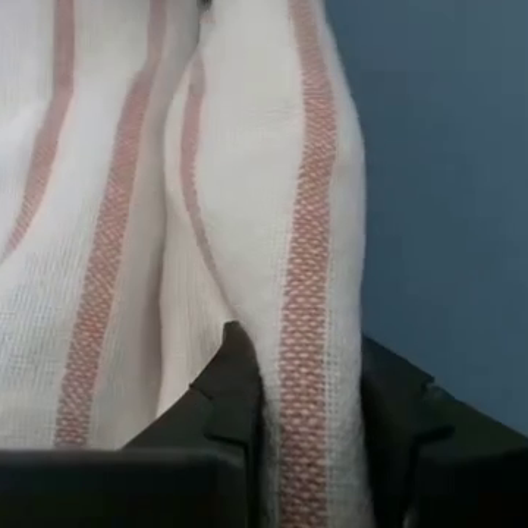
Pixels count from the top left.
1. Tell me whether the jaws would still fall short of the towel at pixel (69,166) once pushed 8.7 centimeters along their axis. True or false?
False.
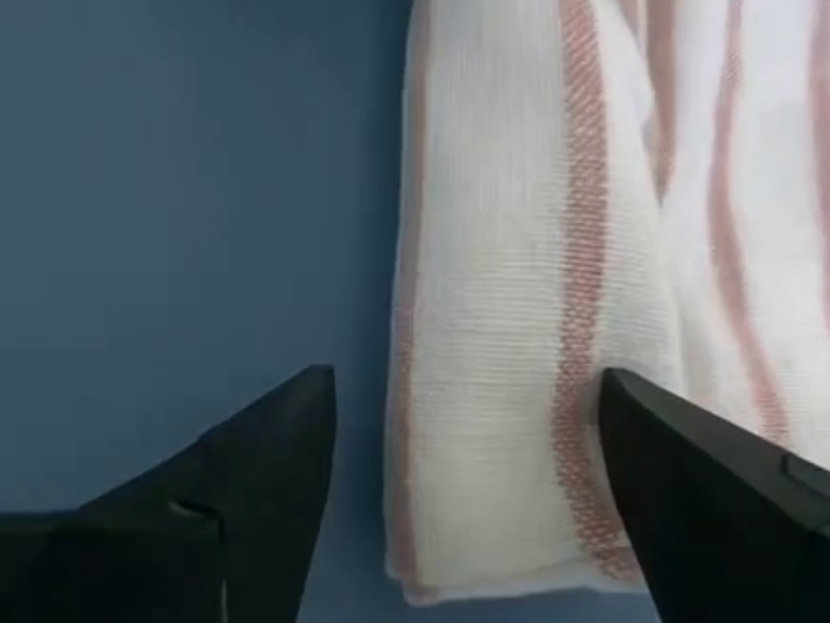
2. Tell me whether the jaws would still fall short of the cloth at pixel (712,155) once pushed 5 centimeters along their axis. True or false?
True.
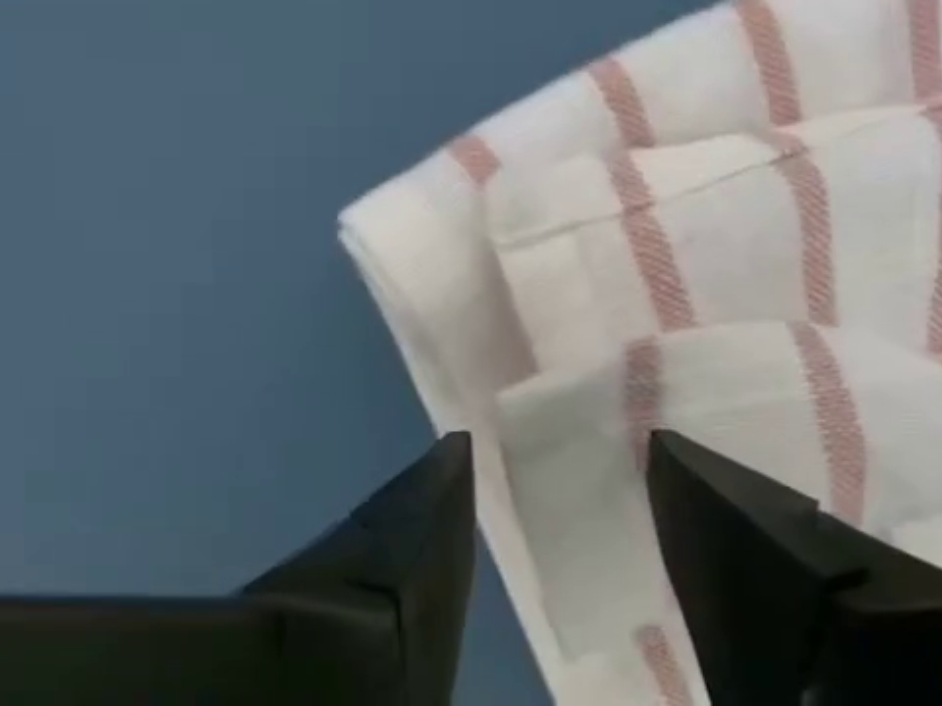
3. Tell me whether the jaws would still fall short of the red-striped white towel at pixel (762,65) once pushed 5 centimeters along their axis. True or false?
False.
